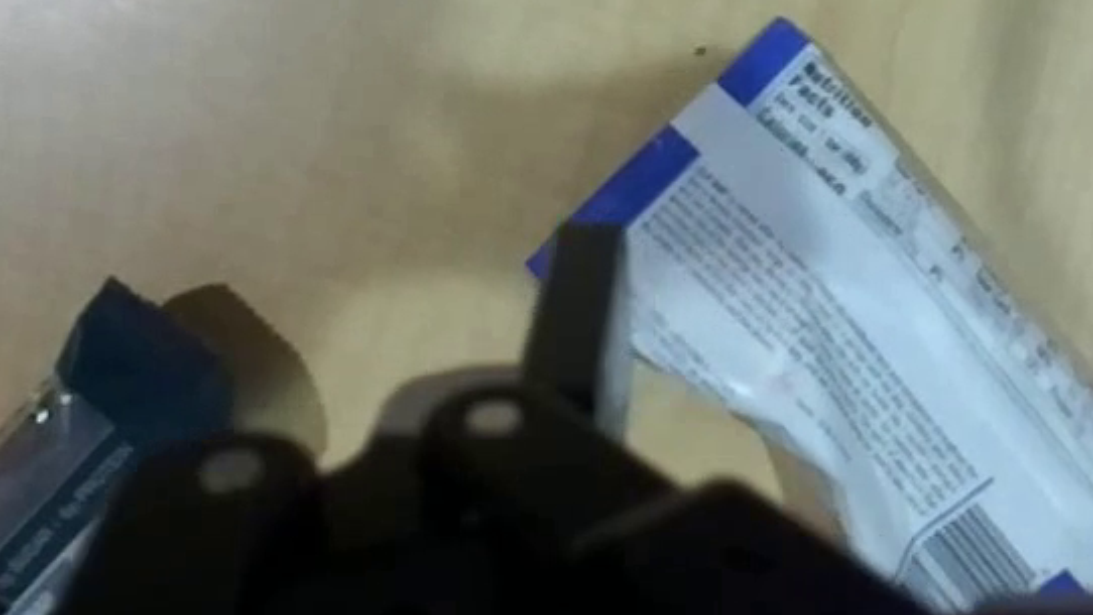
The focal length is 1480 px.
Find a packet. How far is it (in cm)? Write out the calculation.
Location: (872, 317)
Opposite edges: (799, 456), (1001, 280)
Size in the image = √((1001 − 799)² + (456 − 280)²) = 268 px
Actual size ≈ 5.3 cm
Depth = focal length × actual size / size in the image = 1480 × 5.3 / 268 = 29.3 cm
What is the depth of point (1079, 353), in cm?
30.4
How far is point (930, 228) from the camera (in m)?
0.290
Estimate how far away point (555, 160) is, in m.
0.304
